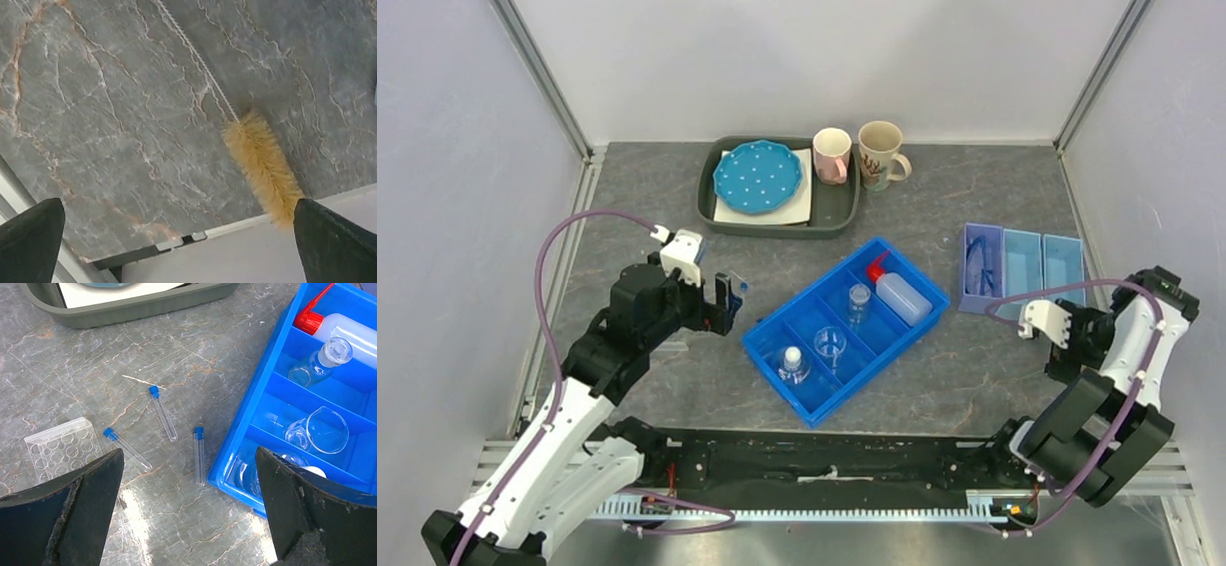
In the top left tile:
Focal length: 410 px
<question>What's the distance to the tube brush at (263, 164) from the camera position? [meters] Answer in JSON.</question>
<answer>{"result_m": 0.232}</answer>
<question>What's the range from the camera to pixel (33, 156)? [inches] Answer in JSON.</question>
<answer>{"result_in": 9.3}</answer>
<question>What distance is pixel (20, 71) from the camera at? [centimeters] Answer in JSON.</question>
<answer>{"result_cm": 20.5}</answer>
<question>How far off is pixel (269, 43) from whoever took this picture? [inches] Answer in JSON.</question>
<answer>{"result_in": 8.2}</answer>
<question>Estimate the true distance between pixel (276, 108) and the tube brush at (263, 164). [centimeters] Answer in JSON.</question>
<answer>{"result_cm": 3.2}</answer>
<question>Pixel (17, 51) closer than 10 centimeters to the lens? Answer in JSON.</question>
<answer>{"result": false}</answer>
